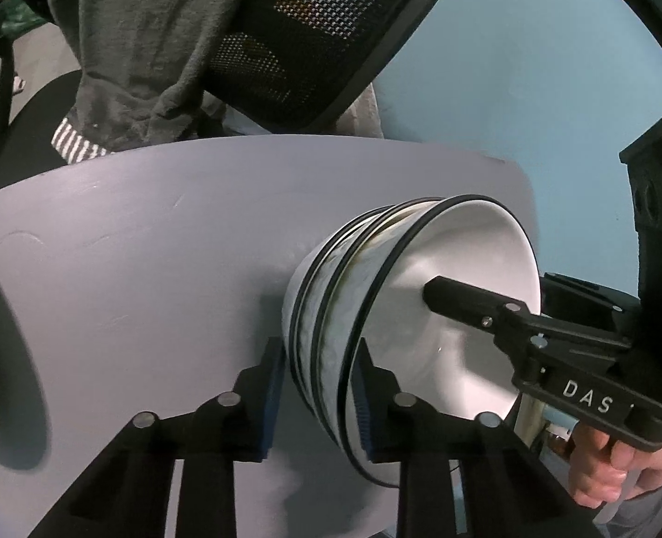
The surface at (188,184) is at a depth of 5.2 in.
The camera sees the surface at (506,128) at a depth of 10.9 in.
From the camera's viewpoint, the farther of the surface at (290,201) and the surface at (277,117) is the surface at (277,117).
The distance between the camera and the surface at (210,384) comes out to 5.6 in.
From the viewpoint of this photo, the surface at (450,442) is 2.4 in away.
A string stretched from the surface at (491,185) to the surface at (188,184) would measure 10.3 in.
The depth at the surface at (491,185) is 9.6 in.
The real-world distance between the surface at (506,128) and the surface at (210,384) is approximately 15.6 in.
